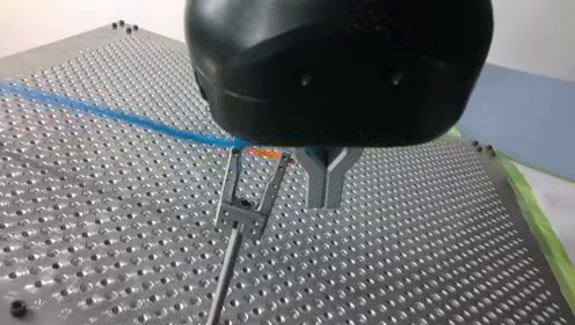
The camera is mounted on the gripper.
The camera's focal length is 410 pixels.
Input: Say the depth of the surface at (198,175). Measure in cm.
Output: 48.0 centimeters
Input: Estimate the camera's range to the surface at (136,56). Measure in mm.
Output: 729 millimeters
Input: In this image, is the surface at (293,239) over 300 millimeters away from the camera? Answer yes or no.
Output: yes
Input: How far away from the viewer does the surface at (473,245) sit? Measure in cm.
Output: 52.1 centimeters
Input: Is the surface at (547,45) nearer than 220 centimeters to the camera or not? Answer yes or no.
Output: yes
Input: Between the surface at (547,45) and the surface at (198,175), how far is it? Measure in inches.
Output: 48.7 inches
